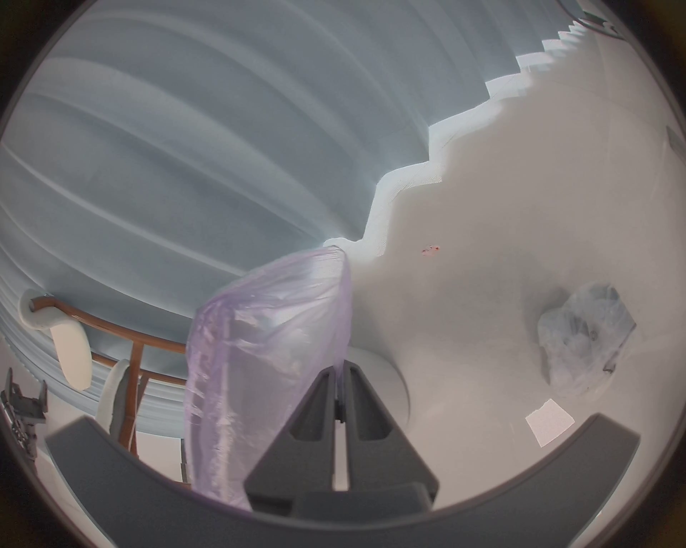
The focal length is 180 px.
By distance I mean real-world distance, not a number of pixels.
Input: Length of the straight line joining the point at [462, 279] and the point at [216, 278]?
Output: 20.6 inches or so.
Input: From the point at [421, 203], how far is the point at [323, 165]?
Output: Estimated: 8.0 inches.
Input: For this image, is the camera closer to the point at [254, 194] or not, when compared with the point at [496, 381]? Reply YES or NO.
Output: NO
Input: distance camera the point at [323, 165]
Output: That's 12.0 inches.
